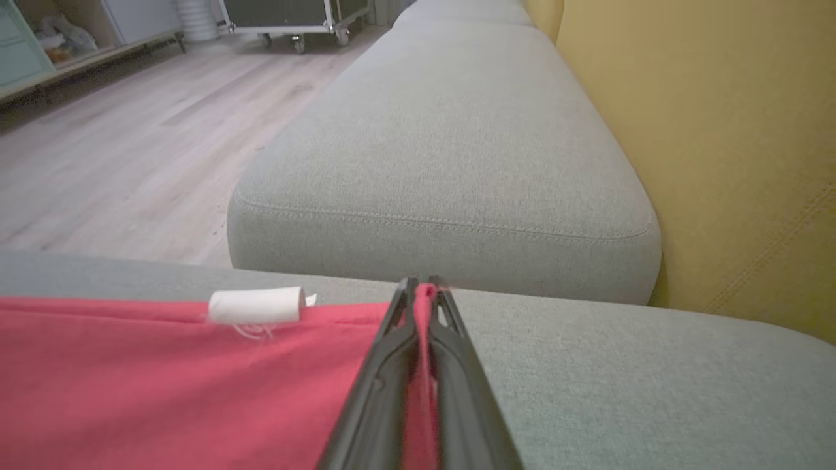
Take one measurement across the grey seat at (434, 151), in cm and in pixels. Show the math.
Actual size ~ 49.6 cm
Edge pixels: (276, 137), (632, 169)
Size in the image = sqrt((632 - 276)**2 + (169 - 137)**2) = 357 px
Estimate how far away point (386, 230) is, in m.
0.367
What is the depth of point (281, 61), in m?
2.028
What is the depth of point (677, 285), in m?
0.378
